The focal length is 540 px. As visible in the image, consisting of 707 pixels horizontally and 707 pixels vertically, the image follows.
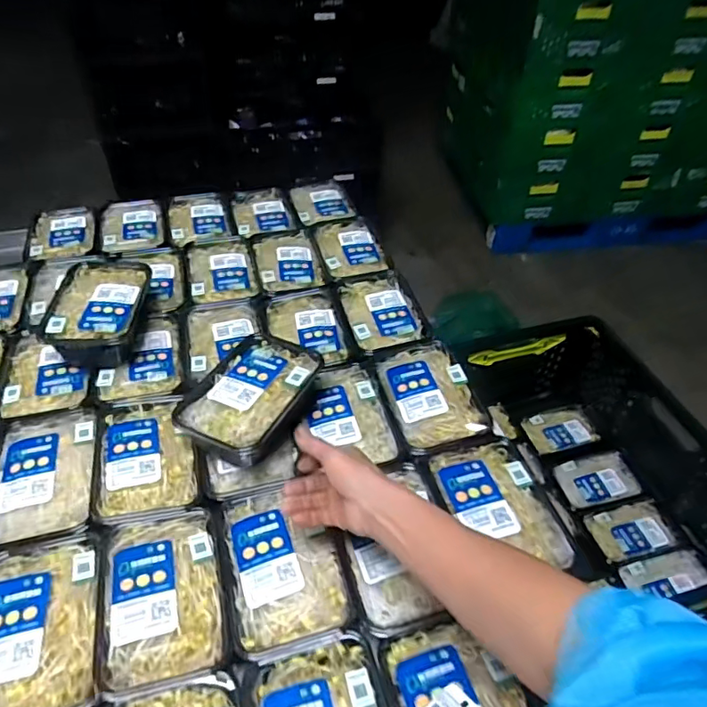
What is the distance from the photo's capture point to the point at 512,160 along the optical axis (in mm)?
1990

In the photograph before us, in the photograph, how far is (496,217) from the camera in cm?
219.1

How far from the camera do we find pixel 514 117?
1905 mm

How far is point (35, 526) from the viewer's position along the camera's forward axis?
601 mm

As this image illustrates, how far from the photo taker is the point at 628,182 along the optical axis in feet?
6.908

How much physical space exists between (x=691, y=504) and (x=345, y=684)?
0.874 m

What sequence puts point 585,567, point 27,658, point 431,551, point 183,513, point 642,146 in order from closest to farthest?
point 431,551, point 27,658, point 183,513, point 585,567, point 642,146

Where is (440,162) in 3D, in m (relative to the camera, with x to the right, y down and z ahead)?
(0.375, -0.826, 2.356)

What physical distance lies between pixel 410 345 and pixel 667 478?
26.86 inches

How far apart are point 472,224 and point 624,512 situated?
1.476 meters

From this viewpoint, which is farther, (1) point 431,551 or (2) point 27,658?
(2) point 27,658

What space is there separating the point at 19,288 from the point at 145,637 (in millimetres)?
617

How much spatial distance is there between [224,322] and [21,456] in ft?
1.041

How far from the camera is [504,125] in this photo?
196.6 cm

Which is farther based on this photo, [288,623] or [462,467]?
[462,467]

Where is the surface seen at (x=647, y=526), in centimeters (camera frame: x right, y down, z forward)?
(58.9, 34.7, 109.0)

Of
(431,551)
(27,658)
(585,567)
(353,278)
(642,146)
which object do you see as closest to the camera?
(431,551)

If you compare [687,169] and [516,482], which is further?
[687,169]

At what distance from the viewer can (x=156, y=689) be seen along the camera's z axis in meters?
0.490

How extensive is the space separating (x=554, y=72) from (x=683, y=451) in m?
1.294

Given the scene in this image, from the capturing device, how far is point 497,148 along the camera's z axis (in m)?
2.050

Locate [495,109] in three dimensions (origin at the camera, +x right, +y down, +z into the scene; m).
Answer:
(0.527, -0.906, 2.021)

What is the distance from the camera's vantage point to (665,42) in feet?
5.523
